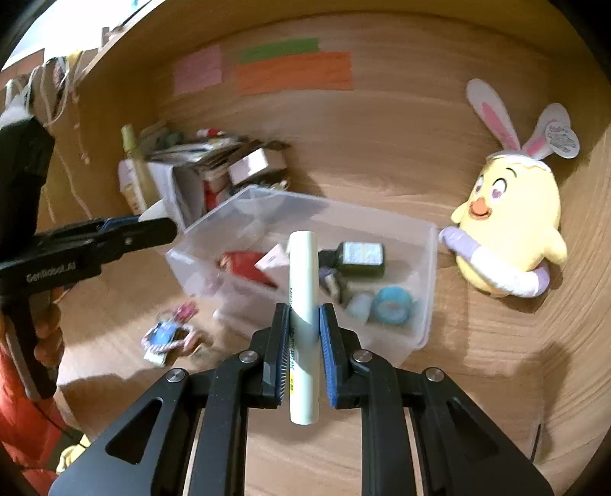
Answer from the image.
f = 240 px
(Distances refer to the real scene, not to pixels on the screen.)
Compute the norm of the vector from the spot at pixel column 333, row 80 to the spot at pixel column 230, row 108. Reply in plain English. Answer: Between the spot at pixel column 333, row 80 and the spot at pixel column 230, row 108, the distance is 20.3 centimetres.
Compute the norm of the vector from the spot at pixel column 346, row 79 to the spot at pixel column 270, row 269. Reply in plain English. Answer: Between the spot at pixel column 346, row 79 and the spot at pixel column 270, row 269, the distance is 29.2 centimetres.
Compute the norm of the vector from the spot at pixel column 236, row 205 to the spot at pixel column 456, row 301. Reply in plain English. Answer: Between the spot at pixel column 236, row 205 and the spot at pixel column 456, row 301, the distance is 31.3 centimetres.
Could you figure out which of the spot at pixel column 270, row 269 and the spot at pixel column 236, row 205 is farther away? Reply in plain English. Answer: Between the spot at pixel column 270, row 269 and the spot at pixel column 236, row 205, the more distant from the lens is the spot at pixel column 236, row 205.
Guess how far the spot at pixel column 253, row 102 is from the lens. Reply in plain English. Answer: The depth of the spot at pixel column 253, row 102 is 35.1 centimetres.
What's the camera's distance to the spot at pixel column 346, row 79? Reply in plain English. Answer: The estimated depth of the spot at pixel column 346, row 79 from the camera is 27.6 centimetres.
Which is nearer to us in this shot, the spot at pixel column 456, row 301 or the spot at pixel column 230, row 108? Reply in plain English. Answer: Between the spot at pixel column 230, row 108 and the spot at pixel column 456, row 301, the nearer to the camera turns out to be the spot at pixel column 456, row 301.
